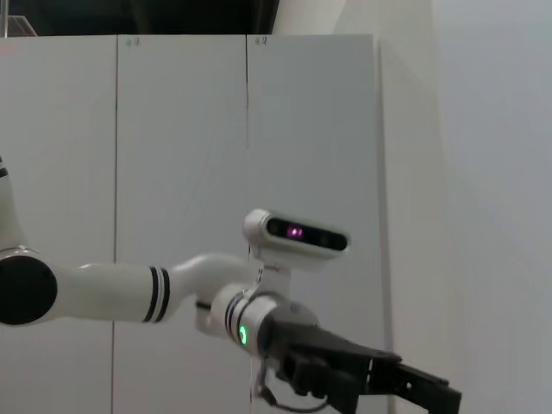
closer to camera: point (536,67) or point (18,210)?
Point (536,67)
What is the depth value of point (325,215)?
Approximately 1.43 metres
How long would a straight line from point (255,29) to point (536,67) be?
Approximately 3.10 metres
